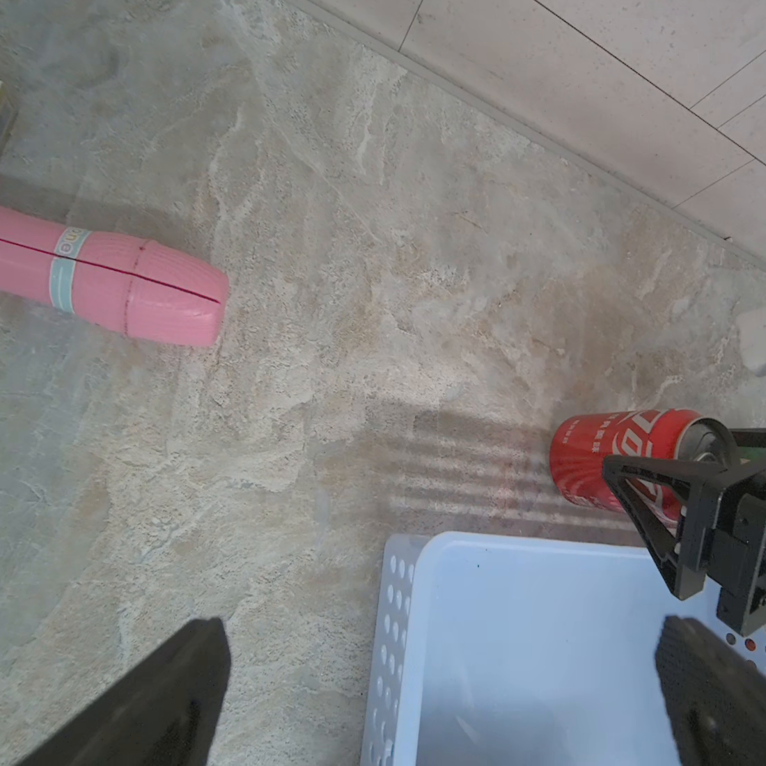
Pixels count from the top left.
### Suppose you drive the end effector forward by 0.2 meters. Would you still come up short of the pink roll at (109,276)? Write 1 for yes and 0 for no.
0

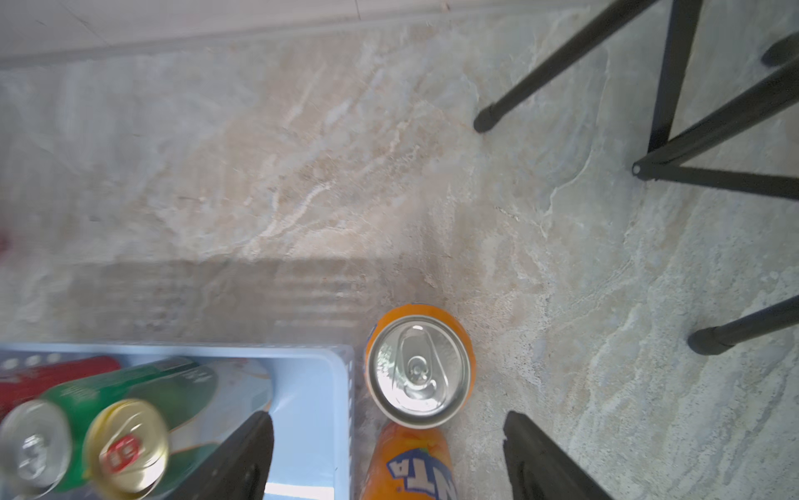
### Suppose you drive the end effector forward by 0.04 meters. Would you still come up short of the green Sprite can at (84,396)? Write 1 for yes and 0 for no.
1

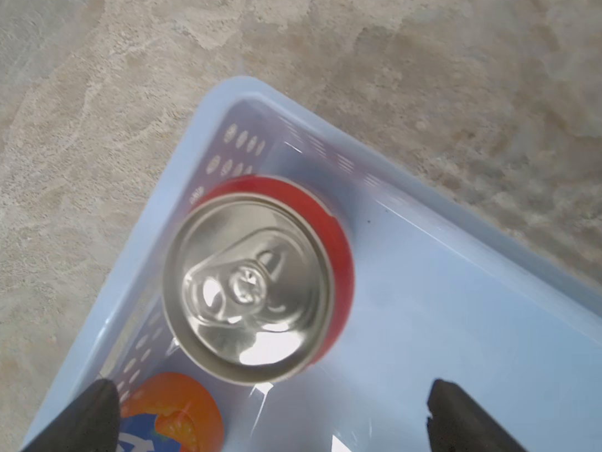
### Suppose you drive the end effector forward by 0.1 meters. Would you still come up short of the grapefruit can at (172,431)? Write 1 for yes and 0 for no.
0

